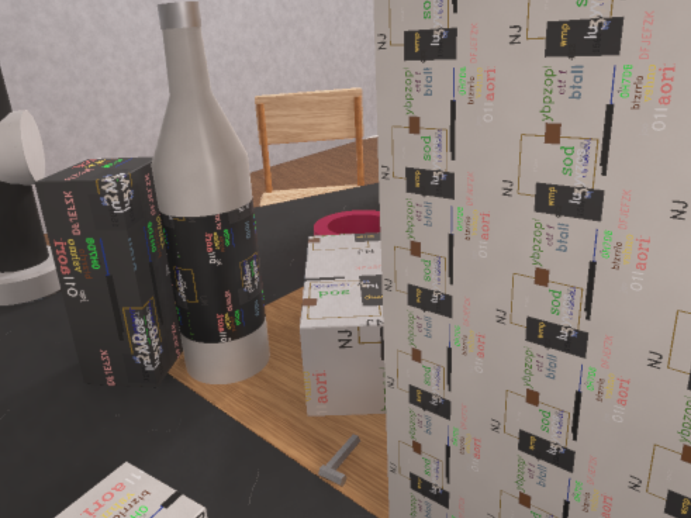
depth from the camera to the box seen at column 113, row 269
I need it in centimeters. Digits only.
42.7
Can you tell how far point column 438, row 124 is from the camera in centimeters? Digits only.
22.6
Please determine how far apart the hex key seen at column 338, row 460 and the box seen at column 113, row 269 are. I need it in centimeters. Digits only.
22.3
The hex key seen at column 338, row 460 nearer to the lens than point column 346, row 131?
yep
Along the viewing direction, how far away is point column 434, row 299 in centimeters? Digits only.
25.9
